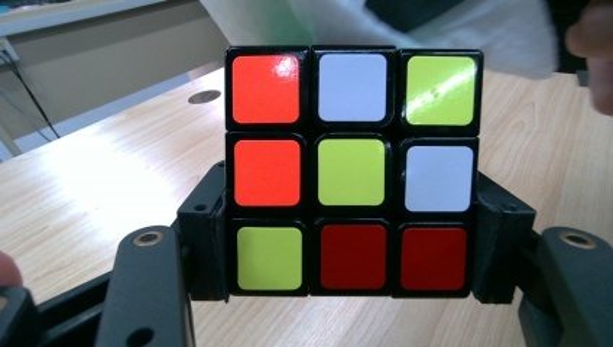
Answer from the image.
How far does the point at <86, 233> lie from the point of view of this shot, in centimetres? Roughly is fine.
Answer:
25 centimetres
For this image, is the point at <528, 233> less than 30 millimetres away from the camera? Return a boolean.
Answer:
false
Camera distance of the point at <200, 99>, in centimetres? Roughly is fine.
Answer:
46 centimetres
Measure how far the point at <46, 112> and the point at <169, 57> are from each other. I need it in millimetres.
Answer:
616 millimetres
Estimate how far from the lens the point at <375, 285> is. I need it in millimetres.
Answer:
80 millimetres
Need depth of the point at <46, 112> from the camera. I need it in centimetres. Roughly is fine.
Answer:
129 centimetres
